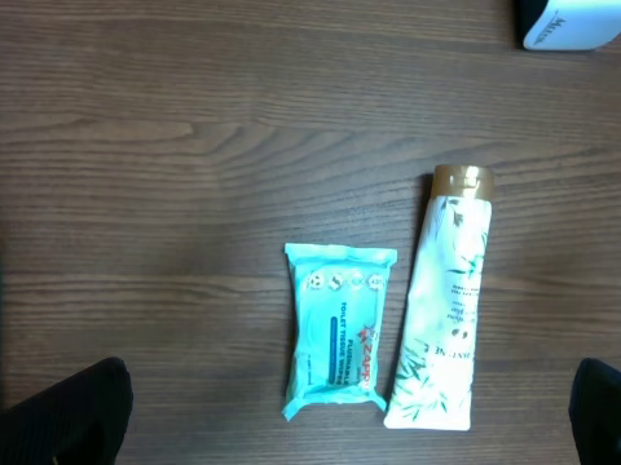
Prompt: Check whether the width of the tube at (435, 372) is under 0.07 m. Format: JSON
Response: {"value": true}

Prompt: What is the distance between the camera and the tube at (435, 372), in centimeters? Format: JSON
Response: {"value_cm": 31.6}

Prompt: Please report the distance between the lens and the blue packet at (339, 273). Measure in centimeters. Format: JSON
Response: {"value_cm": 32.0}

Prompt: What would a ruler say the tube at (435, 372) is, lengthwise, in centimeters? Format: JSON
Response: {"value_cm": 20.6}

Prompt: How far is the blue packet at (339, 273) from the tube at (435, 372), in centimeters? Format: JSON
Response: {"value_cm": 10.4}

